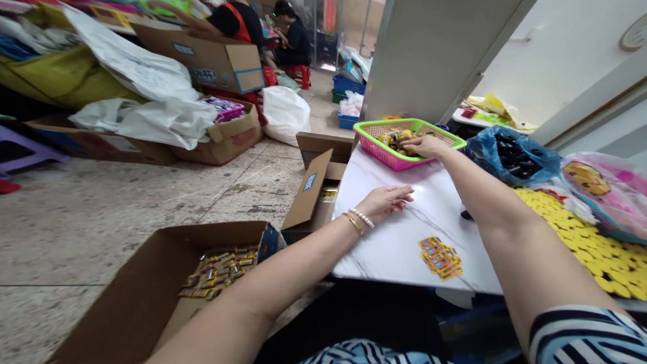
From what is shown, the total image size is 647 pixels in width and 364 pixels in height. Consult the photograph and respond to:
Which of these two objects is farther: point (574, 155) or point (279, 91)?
point (279, 91)

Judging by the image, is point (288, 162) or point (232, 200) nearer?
point (232, 200)

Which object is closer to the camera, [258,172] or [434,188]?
[434,188]

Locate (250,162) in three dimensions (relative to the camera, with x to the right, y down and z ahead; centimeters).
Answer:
(-52.7, -20.2, 156.8)

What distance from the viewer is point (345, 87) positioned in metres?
2.156

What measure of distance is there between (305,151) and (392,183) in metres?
0.787

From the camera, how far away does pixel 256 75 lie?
4.925 ft

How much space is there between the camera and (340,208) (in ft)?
1.268

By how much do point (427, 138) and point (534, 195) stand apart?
425 millimetres

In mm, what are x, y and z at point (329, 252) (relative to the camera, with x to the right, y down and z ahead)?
(11, 142, 280)

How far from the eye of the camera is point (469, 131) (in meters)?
0.949

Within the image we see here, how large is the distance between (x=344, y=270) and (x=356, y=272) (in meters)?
0.020

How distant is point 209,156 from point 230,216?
590mm

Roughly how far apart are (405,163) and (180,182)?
4.942 ft

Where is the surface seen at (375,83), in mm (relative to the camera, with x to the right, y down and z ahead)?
(202, -522, 656)

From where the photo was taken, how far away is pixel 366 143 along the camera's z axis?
0.525 meters

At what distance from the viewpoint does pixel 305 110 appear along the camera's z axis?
5.404 feet

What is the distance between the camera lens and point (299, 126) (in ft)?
5.230

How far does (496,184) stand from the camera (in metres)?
0.230

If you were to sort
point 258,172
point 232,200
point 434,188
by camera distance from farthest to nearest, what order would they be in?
point 258,172 → point 232,200 → point 434,188

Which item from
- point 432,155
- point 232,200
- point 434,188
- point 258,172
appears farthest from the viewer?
point 258,172

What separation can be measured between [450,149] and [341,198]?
11.03 inches

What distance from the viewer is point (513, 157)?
436mm
